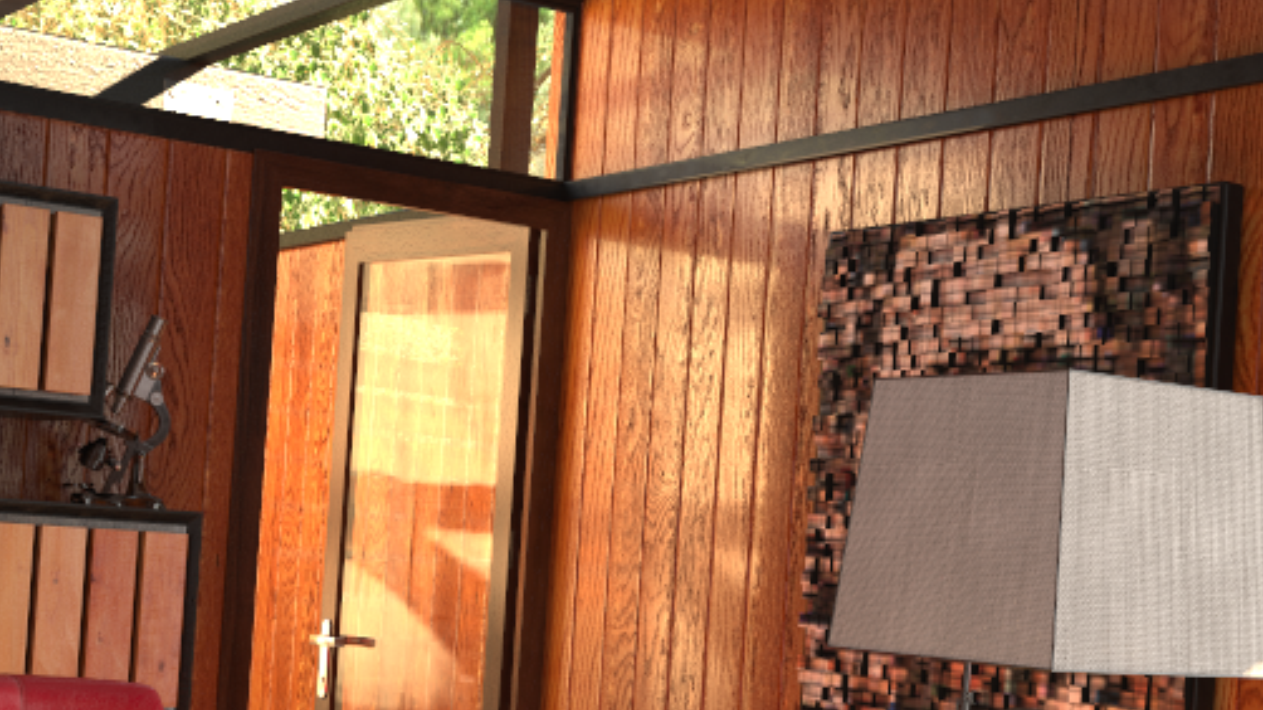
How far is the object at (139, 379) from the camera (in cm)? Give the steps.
Opposite edges: (155, 314), (128, 507)
Real span ≈ 35.2 cm
Span in pixels = √((155 − 128)² + (507 − 314)²) = 195 px
Focal length ≈ 2230 px
Depth = focal length × real span / span in pixels = 2230 × 35.2 / 195 = 402.5 cm
